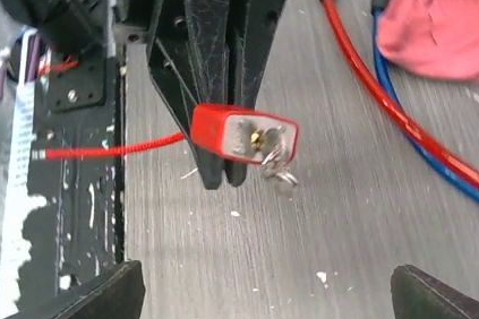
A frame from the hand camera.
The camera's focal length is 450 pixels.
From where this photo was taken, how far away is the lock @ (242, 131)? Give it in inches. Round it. 6 inches
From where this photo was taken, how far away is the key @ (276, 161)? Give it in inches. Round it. 7 inches
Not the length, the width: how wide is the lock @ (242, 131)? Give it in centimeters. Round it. 2 centimeters
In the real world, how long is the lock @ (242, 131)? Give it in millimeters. 42 millimeters
